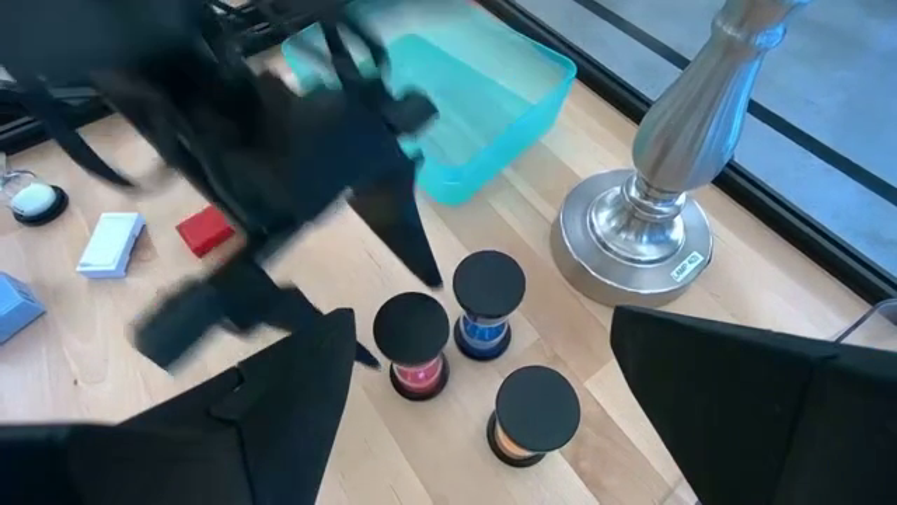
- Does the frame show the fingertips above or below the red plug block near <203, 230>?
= Below
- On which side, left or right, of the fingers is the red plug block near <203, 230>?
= left
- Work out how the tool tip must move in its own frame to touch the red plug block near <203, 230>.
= Left by 23.3cm, then down by 7.3cm, then forward by 29.9cm
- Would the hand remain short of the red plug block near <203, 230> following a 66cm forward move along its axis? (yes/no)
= No
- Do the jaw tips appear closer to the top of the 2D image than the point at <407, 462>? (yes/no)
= Yes
